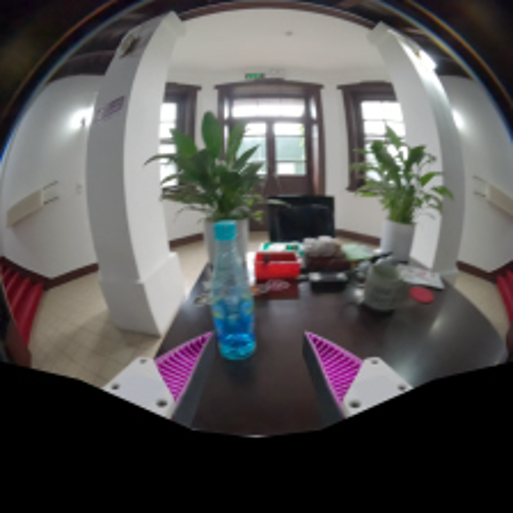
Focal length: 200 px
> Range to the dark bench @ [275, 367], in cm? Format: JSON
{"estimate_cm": 31.3}
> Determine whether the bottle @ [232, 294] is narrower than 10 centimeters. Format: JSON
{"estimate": true}
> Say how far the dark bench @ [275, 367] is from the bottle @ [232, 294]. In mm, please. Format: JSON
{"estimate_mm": 162}
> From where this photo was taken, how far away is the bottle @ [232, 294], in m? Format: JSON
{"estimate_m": 0.278}
